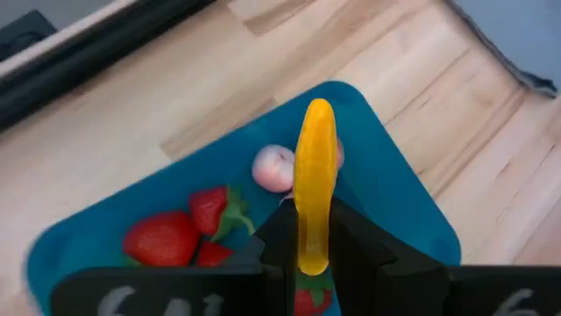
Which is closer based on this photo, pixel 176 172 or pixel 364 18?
pixel 176 172

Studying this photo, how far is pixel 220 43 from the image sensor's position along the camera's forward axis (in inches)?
9.02

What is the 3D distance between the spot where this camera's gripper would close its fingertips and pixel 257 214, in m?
0.097

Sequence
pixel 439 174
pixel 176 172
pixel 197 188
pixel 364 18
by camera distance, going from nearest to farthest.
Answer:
pixel 176 172
pixel 197 188
pixel 439 174
pixel 364 18

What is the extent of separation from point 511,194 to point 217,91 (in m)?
0.257

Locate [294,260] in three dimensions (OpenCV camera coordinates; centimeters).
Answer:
(0.3, 2.7, 7.8)

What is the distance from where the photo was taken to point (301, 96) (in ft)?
0.520

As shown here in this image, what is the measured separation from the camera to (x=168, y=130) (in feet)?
0.676

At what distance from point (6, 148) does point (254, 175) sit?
0.545ft

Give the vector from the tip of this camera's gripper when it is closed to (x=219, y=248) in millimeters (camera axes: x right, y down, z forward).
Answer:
(-50, 36, 68)

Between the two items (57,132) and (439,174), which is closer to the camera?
(57,132)

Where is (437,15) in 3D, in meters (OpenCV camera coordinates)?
(0.148, -0.139, 0.270)

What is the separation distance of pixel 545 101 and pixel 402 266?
1.033 feet

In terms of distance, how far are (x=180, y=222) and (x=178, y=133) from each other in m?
0.069

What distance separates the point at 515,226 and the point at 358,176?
0.150 metres

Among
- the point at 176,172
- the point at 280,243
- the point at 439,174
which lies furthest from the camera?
the point at 439,174

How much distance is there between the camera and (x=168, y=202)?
0.569 feet

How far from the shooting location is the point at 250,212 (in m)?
0.199

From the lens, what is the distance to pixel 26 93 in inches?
7.17

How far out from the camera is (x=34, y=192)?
0.604ft

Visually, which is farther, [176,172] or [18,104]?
[18,104]

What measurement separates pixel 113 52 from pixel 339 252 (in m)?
0.212

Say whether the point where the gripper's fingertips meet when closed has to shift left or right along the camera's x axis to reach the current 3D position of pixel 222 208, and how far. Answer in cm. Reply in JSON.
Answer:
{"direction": "left", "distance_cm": 4.7}

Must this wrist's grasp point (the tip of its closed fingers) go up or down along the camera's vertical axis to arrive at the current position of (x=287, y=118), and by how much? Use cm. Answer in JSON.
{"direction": "up", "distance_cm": 4.5}

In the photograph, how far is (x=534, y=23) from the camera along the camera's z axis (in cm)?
28.1

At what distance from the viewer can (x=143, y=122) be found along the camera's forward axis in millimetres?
205

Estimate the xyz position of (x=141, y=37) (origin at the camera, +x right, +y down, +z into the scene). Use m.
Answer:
(-0.106, -0.093, 0.211)
